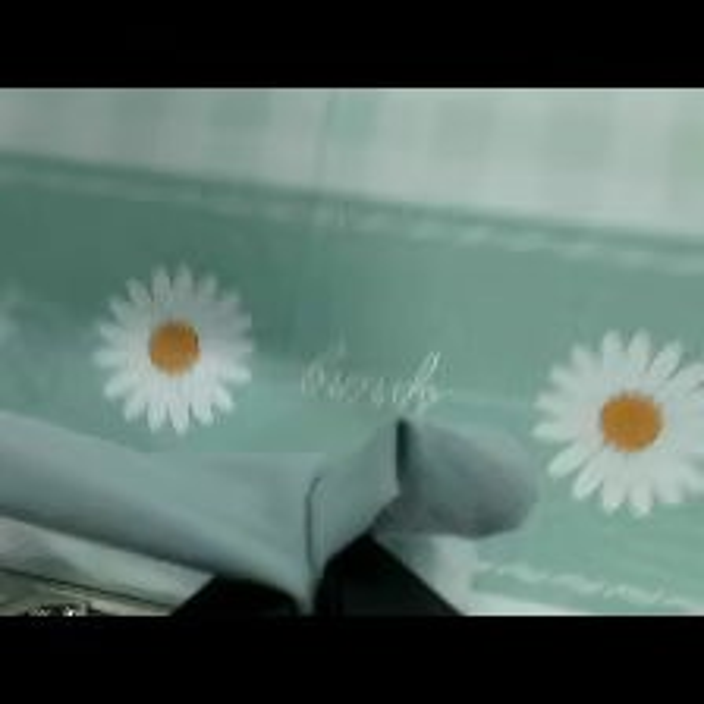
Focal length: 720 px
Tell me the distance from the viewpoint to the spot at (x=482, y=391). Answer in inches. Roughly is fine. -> ~19 inches
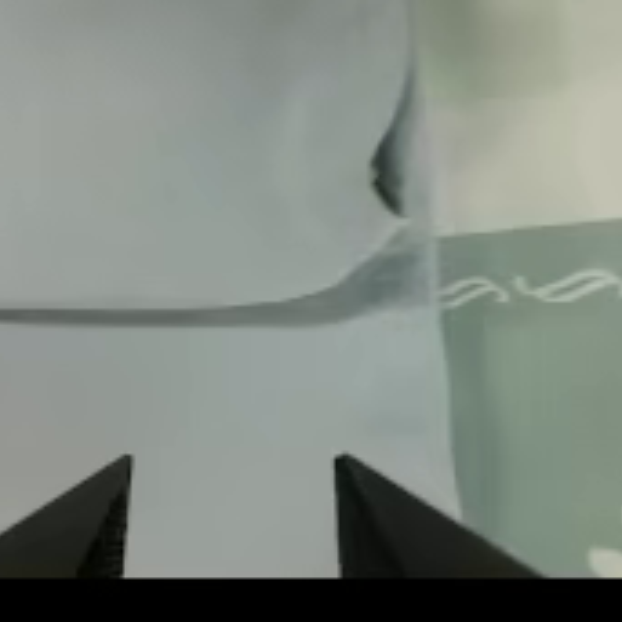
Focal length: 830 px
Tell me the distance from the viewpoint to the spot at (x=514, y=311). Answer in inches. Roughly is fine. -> ~11 inches
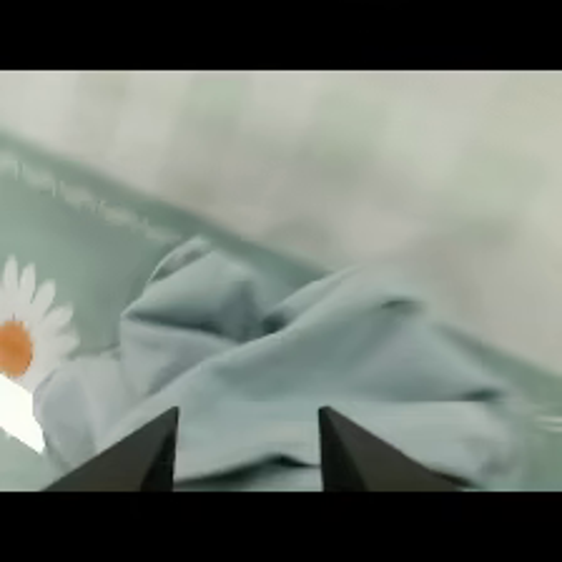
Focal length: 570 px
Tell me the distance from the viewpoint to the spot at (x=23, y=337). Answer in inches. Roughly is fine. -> ~17 inches
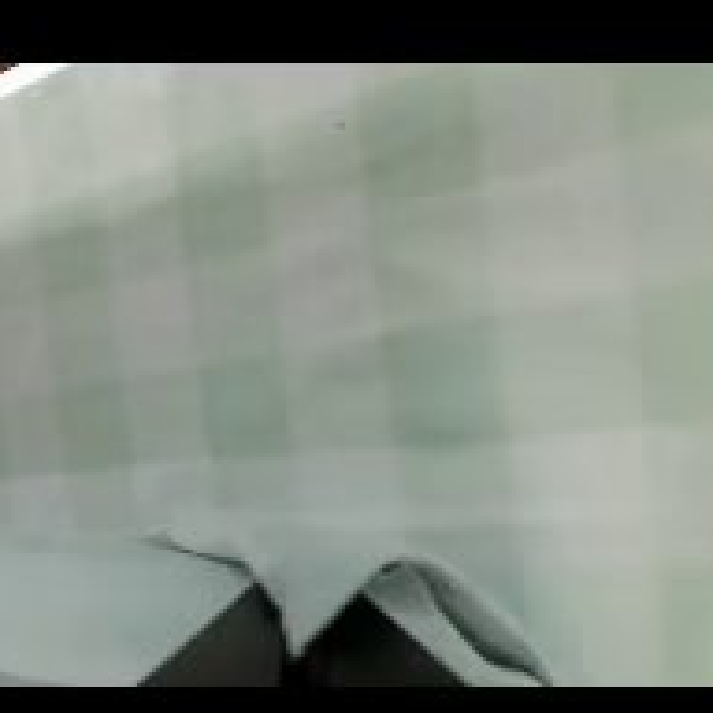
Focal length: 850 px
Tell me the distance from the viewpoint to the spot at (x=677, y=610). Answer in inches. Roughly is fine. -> ~10 inches
